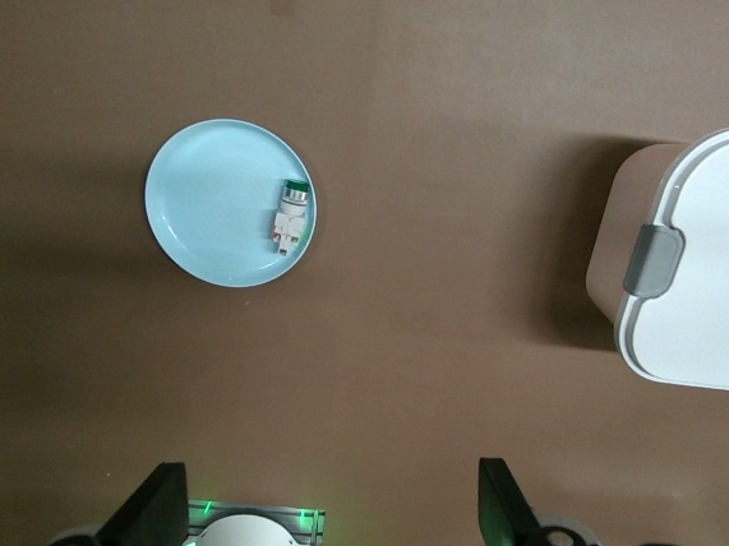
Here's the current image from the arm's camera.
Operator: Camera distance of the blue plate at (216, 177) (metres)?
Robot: I'd say 0.538m.
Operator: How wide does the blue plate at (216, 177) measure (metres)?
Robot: Somewhere near 0.185m.
